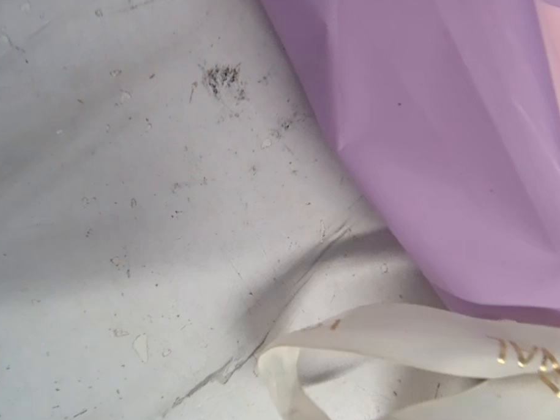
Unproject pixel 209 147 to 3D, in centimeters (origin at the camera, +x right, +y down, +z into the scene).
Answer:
(-3.5, -2.7, 19.4)

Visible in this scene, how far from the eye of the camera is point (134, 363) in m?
0.177

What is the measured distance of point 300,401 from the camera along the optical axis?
19.3 cm

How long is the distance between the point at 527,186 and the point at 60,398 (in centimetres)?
20.6

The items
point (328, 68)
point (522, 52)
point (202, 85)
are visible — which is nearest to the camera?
point (522, 52)

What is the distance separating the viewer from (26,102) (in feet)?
0.566

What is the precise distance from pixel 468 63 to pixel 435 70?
0.010 m

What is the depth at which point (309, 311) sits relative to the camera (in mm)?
202

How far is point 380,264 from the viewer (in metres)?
0.215

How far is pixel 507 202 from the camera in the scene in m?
0.173

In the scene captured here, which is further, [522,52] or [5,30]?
[5,30]

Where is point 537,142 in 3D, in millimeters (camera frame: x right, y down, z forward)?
(90, -22, 160)

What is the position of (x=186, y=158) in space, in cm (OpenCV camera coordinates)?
(-4.5, -2.2, 19.1)

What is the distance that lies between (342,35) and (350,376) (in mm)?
145

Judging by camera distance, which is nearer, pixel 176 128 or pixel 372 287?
pixel 176 128

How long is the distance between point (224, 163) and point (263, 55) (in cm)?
5.4

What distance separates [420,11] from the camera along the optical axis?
0.147 m

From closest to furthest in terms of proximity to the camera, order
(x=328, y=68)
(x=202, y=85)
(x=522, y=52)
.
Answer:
(x=522, y=52)
(x=328, y=68)
(x=202, y=85)

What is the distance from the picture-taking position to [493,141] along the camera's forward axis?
0.164 metres

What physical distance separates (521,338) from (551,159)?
0.202 ft

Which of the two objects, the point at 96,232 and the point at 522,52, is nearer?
the point at 522,52

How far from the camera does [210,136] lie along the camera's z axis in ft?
0.639
